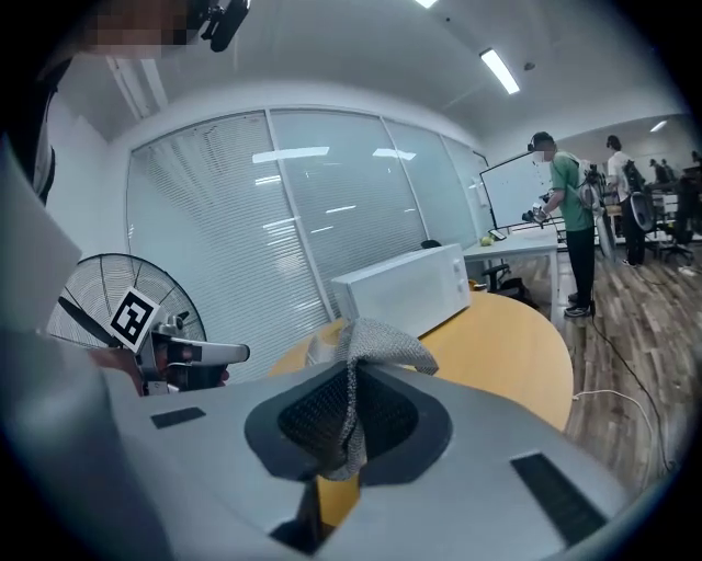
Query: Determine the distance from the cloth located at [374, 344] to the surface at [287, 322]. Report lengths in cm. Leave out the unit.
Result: 94.5
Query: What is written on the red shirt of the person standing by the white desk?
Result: The shirt of the person by the white desk is green, not red, and no writing can be made out on it.
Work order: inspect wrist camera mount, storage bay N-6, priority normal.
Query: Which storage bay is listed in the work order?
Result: The work order lists storage bay N-6.
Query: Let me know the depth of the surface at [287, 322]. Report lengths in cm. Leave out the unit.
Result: 93.0
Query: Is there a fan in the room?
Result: Yes, a round fan with a wire cage stands on the left.
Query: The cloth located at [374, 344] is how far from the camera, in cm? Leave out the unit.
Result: 9.9
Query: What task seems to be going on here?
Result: A hand-held gripper seems to be picking up or moving a grey cloth near a white box-shaped appliance.
